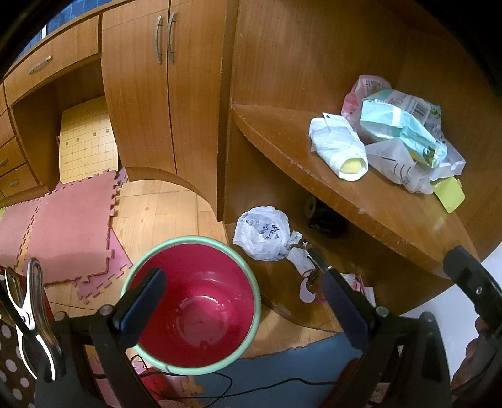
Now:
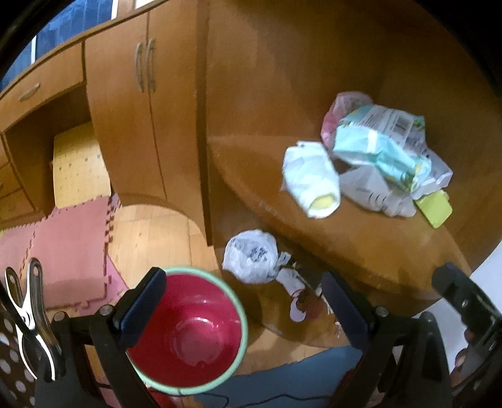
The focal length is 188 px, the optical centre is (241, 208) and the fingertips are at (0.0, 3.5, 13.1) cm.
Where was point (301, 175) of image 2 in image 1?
[330, 140]
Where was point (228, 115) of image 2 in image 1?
[254, 85]
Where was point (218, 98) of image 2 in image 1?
[244, 67]
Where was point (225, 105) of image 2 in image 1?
[252, 74]
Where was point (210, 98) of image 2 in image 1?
[236, 67]
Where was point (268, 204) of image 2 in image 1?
[299, 163]
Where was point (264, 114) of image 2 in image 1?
[289, 87]
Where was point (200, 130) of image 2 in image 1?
[223, 98]
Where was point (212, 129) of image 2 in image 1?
[236, 97]
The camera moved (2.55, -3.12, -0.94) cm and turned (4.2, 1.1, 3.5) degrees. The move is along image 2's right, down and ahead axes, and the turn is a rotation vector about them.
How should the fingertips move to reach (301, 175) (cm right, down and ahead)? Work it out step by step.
In image 1: (330, 140)
Lens distortion: too large to triangulate
Estimated depth ≈ 20.2 cm
Right of the camera ≈ 6.8 cm
Down from the camera ≈ -3.8 cm
From the fingertips = (right, down, depth) − fingertips = (6.8, -3.8, 20.2) − (0.0, 3.5, 13.1) = (6.8, -7.3, 7.1) cm
Is that point where the fingertips would close? no
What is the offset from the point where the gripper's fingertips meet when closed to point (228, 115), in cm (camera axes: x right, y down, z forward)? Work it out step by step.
In image 1: (254, 85)
Lens distortion: too large to triangulate
Estimated depth ≈ 29.7 cm
Right of the camera ≈ -2.3 cm
Down from the camera ≈ -16.0 cm
From the fingertips = (right, down, depth) − fingertips = (-2.3, -16.0, 29.7) − (0.0, 3.5, 13.1) = (-2.3, -19.5, 16.6) cm
Is that point where the fingertips would close? no
